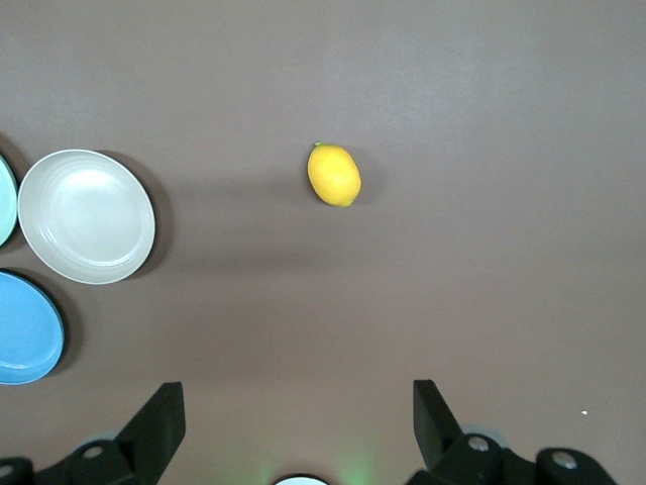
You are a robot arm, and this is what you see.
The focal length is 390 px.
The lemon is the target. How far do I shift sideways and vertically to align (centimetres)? 2.4 cm right; 11.2 cm up.
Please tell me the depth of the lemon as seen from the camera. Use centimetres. Roughly 49.5 cm.
